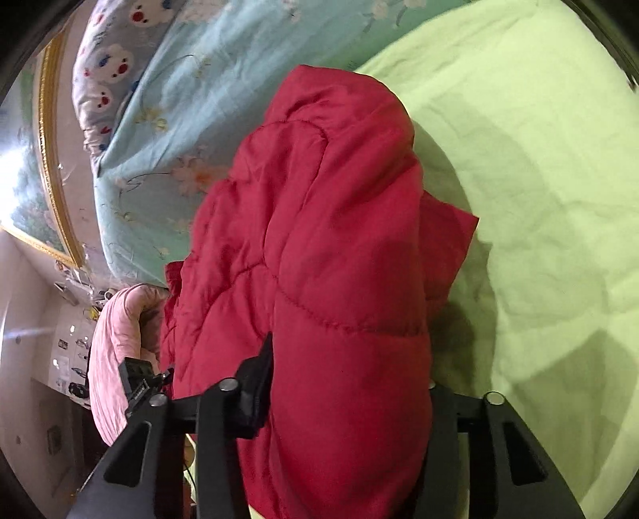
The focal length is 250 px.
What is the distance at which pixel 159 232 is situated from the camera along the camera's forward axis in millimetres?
465

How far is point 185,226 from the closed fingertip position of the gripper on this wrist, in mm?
461

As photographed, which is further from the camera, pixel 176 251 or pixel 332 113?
pixel 176 251

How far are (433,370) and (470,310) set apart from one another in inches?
1.46

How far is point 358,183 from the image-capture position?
0.083m

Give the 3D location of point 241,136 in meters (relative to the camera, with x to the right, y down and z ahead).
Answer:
(-0.113, -0.187, 0.287)

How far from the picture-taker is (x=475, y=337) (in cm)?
10.3

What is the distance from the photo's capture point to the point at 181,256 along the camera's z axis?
55.9 cm

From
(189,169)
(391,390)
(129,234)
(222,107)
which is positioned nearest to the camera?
(391,390)

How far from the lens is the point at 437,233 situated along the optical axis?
0.331 ft

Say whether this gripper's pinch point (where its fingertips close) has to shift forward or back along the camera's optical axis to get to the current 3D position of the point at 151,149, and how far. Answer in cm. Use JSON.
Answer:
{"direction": "forward", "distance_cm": 15.3}

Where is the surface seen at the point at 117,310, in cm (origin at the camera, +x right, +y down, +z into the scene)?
(-68.2, 12.1, 59.8)

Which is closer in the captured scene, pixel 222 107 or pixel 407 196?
pixel 407 196

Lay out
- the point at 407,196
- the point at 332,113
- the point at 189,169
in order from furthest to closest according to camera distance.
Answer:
1. the point at 189,169
2. the point at 332,113
3. the point at 407,196

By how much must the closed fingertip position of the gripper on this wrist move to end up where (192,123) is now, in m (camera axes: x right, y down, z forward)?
(-0.180, -0.239, 0.125)

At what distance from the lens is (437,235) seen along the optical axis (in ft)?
0.330

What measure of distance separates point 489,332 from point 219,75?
1.161ft

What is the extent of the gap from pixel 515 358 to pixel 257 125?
35.0 cm

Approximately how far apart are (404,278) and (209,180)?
1.267 feet

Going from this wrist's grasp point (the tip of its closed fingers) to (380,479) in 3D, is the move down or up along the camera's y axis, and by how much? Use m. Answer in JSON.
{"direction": "down", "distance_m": 0.017}

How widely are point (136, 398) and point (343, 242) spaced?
422 mm

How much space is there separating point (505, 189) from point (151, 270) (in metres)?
0.810

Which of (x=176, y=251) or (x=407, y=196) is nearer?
(x=407, y=196)

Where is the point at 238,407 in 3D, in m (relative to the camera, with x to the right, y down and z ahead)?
(-0.029, 0.045, 0.071)

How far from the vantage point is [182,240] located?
50.0cm

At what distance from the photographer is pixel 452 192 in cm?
13.0

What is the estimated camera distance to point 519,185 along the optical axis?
0.095m
